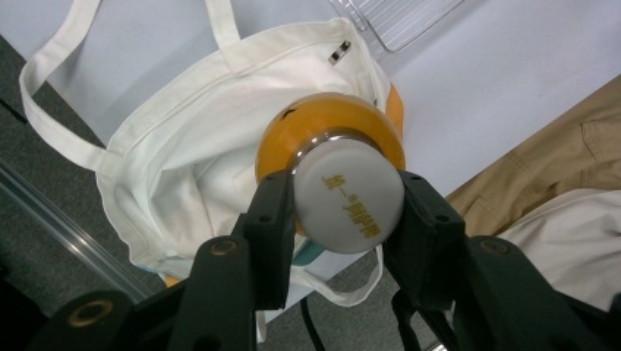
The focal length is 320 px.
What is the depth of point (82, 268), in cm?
113.8
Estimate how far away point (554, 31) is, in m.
0.37
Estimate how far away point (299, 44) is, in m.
0.31
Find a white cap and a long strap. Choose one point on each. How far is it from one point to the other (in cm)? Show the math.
White cap: pixel (347, 186), depth ~ 8.9 cm
Long strap: pixel (85, 154), depth ~ 30.5 cm
Offset across the image ~ 22.9 cm
Depth offset = 30.5 - 8.9 = 21.6 cm
Distance = sqrt(offset across the image**2 + depth offset**2) = sqrt(22.9**2 + 21.6**2) = 31.5 cm
